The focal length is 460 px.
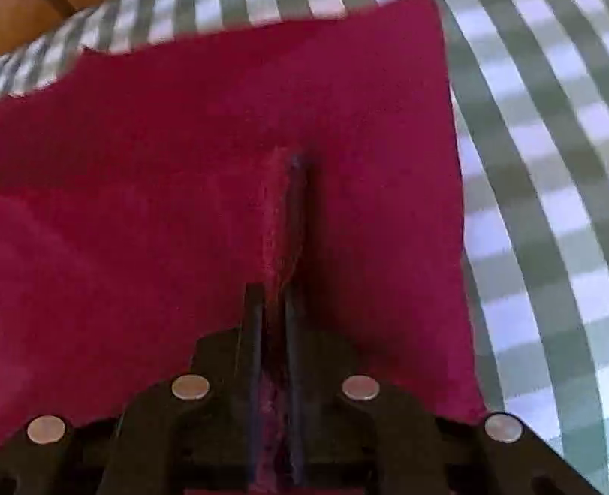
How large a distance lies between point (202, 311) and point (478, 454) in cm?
10.5

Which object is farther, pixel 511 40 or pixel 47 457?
pixel 511 40

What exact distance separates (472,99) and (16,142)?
9.35 inches

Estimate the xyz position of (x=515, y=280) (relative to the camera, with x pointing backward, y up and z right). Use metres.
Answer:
(-0.134, -0.012, 0.065)

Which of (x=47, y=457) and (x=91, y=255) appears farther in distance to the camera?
(x=91, y=255)

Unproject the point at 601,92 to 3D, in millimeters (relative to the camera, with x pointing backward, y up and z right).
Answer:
(-144, 54, 115)

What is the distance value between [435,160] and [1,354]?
0.195 metres

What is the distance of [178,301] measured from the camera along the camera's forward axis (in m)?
0.157

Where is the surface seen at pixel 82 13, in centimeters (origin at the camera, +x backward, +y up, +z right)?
(-28.0, 16.8, -16.0)

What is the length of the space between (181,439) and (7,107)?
0.264 m

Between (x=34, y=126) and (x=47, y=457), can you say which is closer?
(x=47, y=457)

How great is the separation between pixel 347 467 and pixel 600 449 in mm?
91

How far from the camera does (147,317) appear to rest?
0.159 metres

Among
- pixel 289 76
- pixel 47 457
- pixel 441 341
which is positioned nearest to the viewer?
pixel 47 457

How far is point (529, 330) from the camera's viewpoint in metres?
0.127

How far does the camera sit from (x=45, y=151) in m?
0.212

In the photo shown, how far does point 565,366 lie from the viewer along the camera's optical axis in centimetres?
12.0

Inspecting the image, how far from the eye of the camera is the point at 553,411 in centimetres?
11.7

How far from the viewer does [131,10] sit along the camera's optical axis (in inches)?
10.06

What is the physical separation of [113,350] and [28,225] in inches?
3.21

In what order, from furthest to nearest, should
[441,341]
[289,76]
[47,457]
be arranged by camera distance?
[289,76] > [441,341] > [47,457]

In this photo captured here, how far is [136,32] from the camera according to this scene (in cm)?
24.2

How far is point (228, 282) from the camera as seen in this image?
154mm
